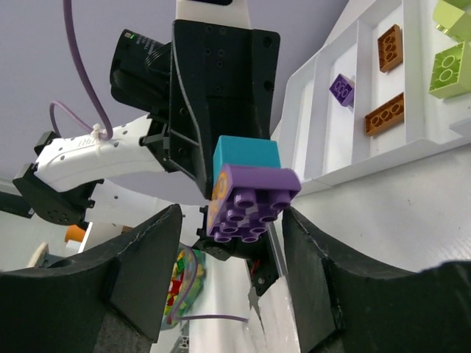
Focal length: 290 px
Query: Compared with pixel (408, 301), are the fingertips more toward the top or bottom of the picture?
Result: top
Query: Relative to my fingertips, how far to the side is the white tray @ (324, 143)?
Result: right: 14.7 centimeters
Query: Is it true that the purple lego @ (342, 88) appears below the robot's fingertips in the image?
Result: no
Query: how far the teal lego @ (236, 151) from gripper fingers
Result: 3.1 centimeters
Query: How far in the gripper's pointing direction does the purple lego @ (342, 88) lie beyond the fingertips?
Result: 32.7 centimeters
